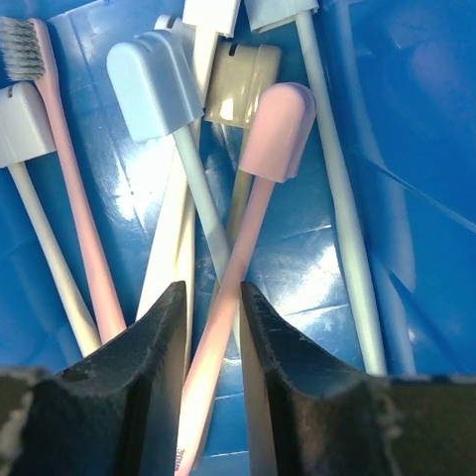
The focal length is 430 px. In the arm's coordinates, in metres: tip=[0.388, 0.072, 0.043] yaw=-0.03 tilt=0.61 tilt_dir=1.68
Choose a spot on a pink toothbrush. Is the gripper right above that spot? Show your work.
Pink toothbrush: pixel (23, 34)
Where the gripper would land: (212, 292)
Offset right in the picture ~ -0.065 m
Offset up in the picture ~ 0.087 m
Picture right, in the arm's axes = (cos(yaw), sin(yaw)) = (cos(-0.03), sin(-0.03)) = (1.000, -0.030)
Picture up, in the arm's axes = (-sin(yaw), cos(yaw)) = (0.030, 1.000)
Move = offset right * picture right + offset up * picture up = -0.065 * (1.000, -0.030) + 0.087 * (0.030, 1.000) = (-0.062, 0.089) m
Target = tip + move = (0.388, 0.072) + (-0.062, 0.089) = (0.326, 0.161) m
Length of the move = sqrt((-0.062)**2 + 0.089**2) = 0.108 m
Lined up (within 0.02 m)? 0.108 >= 0.02, so no
